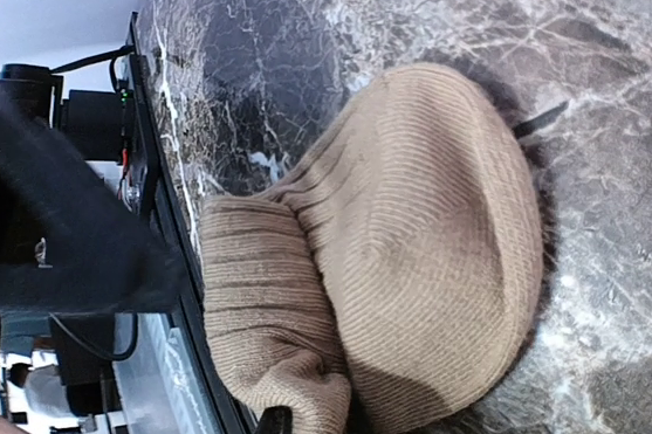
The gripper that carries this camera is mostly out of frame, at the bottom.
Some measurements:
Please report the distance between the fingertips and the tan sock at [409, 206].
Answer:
61 mm
